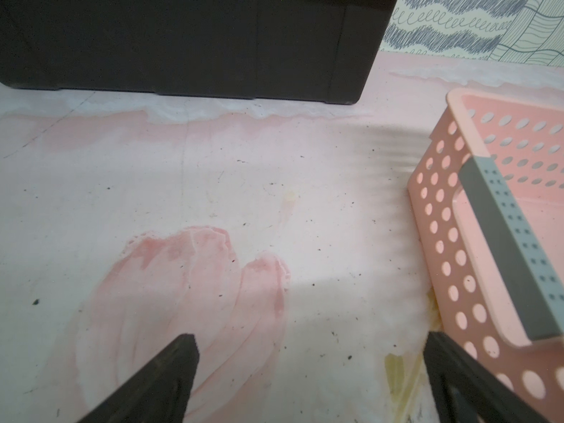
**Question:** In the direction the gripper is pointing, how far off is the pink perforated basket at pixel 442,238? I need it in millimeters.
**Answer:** 75

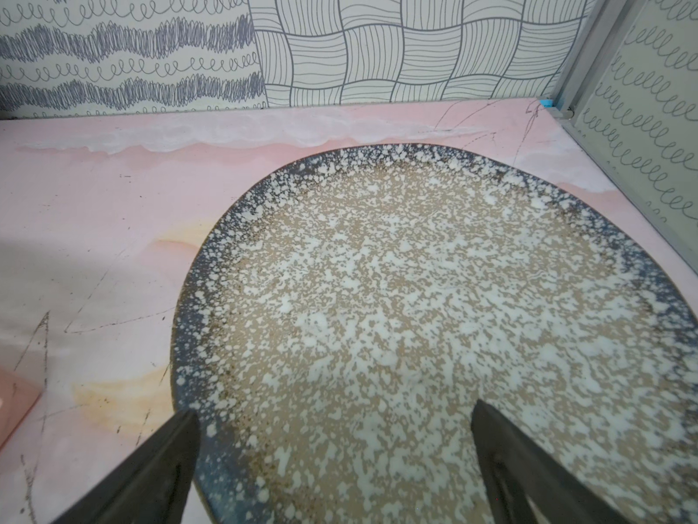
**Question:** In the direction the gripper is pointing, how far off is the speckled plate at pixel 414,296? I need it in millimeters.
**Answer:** 92

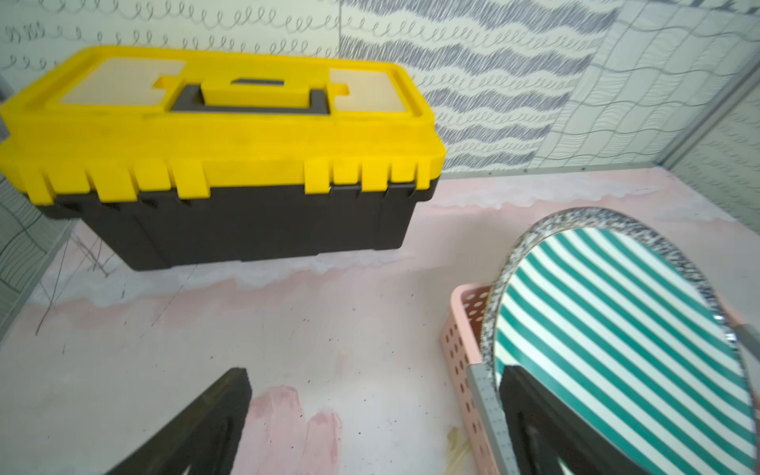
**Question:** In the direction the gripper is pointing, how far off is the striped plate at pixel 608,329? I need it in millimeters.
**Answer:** 123

